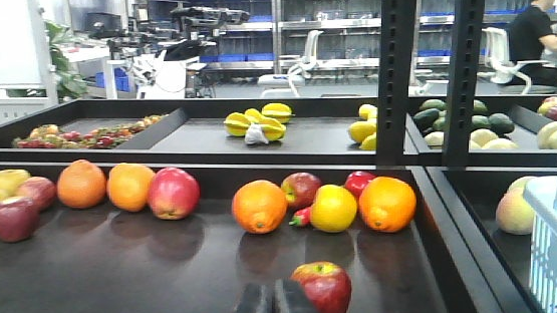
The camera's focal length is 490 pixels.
is the red apple at (175, 192) over 6.5 centimetres wide
[A] No
[B] Yes
Answer: B
